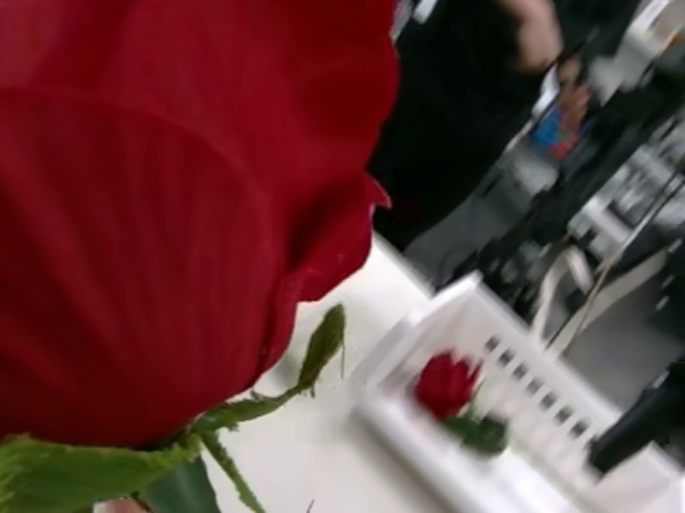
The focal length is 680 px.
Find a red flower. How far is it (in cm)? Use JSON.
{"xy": [446, 386], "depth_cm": 75.8}
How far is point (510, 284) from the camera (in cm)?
121.7
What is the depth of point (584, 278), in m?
2.009
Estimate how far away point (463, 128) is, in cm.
154.0
